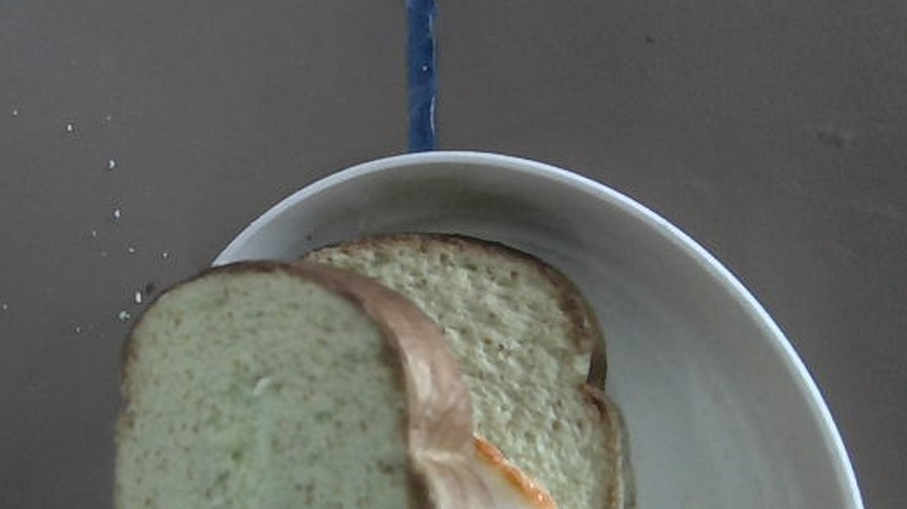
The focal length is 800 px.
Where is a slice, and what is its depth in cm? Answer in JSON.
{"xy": [303, 499], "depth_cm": 14.2}
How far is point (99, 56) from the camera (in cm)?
31.4
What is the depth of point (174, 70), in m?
0.295
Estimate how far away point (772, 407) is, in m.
0.190
